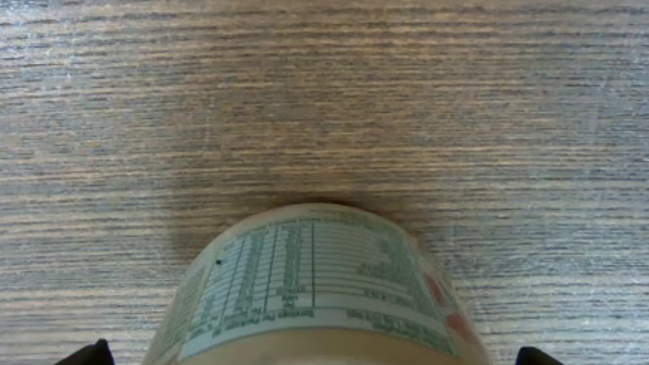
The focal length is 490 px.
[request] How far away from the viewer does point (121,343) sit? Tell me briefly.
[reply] About 12.2 cm.
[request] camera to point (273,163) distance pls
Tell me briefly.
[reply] About 10.8 cm.
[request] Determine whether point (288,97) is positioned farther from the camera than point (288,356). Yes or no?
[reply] Yes
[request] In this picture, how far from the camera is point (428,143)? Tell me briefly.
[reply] Roughly 10.7 cm from the viewpoint.
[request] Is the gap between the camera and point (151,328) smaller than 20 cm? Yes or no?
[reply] Yes
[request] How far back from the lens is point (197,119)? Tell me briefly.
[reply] Roughly 10.4 cm.
